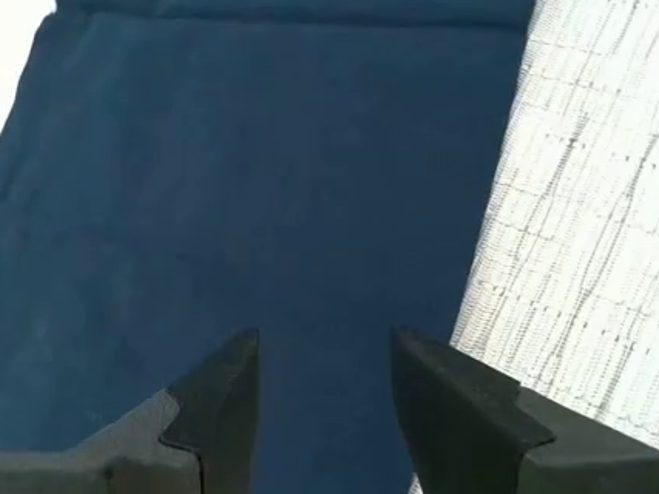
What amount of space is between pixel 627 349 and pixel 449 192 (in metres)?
0.07

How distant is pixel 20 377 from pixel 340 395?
0.14 m

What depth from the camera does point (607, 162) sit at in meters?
0.17

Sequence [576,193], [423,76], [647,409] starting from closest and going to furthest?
[647,409] → [576,193] → [423,76]

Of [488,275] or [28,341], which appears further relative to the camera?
[28,341]

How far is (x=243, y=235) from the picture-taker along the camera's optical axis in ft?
0.62

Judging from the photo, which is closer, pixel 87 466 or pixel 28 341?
pixel 87 466

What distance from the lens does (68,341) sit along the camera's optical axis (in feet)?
0.65

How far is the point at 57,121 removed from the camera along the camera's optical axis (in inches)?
9.13

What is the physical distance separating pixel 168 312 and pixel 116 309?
2.5 centimetres

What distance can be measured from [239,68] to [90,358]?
0.14 metres

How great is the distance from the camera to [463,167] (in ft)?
0.58

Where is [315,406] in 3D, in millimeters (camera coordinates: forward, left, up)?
(167, 5, -54)

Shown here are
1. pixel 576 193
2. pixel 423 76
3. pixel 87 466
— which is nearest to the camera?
pixel 87 466

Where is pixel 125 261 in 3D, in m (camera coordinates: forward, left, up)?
(0.202, 0.086, -0.006)

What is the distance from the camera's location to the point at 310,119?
7.76 inches

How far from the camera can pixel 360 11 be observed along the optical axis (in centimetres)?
20.3

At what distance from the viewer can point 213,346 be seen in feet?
0.59

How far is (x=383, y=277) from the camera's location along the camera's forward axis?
174 millimetres

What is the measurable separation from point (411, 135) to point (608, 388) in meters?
0.10

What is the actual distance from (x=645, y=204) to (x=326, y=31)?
0.13 meters

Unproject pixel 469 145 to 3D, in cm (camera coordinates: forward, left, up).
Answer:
(18.0, -4.8, 3.5)

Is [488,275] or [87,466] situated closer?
[87,466]
